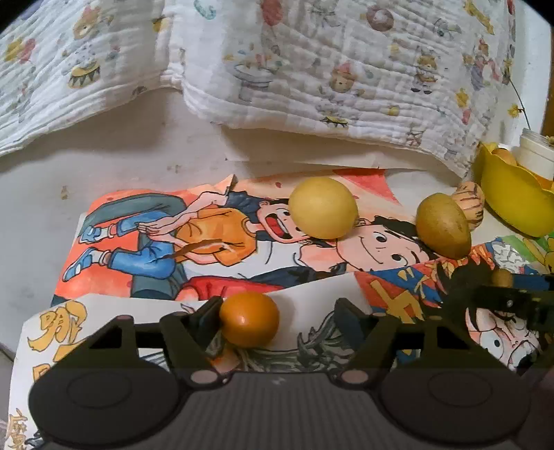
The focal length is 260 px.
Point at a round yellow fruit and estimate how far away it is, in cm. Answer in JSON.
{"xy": [322, 207], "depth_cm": 21.0}
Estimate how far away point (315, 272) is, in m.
0.202
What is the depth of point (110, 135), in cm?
21.0
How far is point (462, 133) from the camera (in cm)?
28.3
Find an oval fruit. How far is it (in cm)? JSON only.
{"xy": [441, 224], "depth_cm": 21.2}
